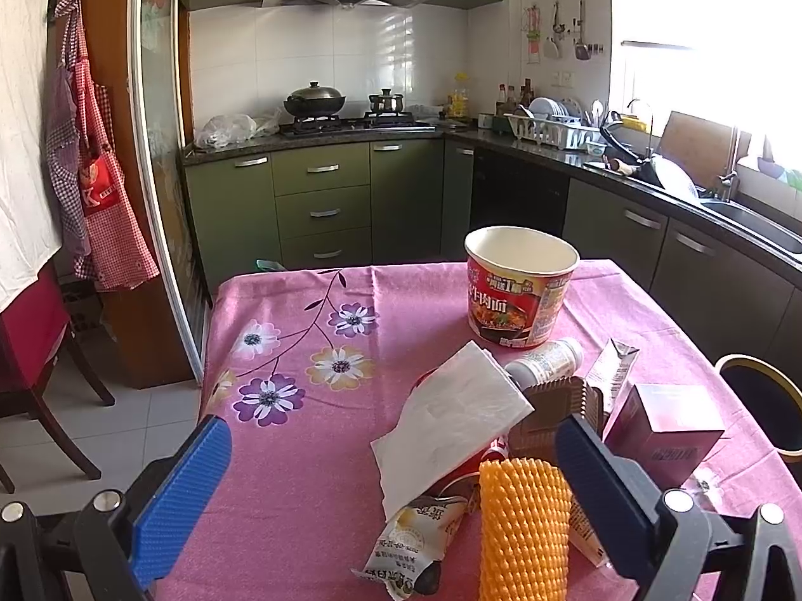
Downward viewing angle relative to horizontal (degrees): 31°
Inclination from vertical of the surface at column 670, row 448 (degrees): 2°
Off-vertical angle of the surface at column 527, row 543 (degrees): 67°
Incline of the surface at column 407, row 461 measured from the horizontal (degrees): 55°
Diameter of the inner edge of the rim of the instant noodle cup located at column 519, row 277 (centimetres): 12.4 cm
